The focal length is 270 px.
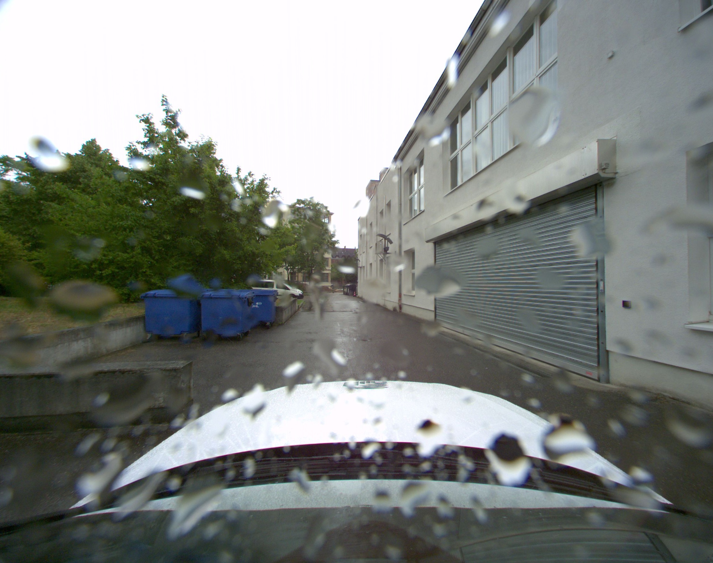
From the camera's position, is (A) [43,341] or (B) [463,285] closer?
(A) [43,341]

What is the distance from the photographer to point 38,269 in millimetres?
9436

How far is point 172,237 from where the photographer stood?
1212cm

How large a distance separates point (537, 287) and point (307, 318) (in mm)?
9050

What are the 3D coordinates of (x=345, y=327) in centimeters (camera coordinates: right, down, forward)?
(-57, 167, 954)

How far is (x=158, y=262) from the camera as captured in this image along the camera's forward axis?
36.3 ft

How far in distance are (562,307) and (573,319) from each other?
0.96 ft

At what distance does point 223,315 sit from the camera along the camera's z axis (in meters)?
7.05

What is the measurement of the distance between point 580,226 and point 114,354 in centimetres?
946

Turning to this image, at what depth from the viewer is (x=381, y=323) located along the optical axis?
10447mm

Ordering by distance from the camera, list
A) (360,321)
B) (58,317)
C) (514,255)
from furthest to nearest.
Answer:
(360,321)
(58,317)
(514,255)

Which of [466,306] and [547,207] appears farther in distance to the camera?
[466,306]

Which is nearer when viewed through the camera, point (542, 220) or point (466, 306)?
point (542, 220)

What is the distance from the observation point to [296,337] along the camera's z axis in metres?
7.80

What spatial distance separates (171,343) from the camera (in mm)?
6824

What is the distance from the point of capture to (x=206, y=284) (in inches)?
469

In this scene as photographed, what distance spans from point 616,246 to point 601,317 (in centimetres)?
110

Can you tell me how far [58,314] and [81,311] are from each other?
1.47 feet

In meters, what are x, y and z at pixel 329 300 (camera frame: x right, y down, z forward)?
(-2.96, 1.89, 24.76)

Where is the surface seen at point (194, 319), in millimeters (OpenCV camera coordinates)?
(-4490, 1053, 7175)

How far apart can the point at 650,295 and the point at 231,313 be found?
27.0ft

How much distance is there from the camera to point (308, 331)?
8730mm

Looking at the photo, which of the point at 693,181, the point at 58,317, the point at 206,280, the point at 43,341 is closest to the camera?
the point at 693,181
